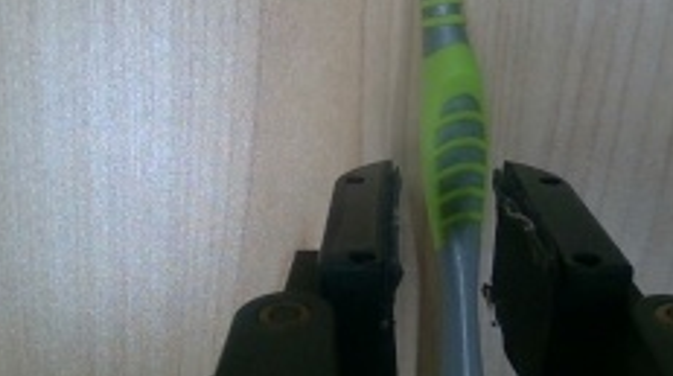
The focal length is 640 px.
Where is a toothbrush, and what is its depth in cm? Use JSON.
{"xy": [455, 123], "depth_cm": 11.4}
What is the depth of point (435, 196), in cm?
11.4
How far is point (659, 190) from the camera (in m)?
0.133
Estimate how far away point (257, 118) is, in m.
0.123
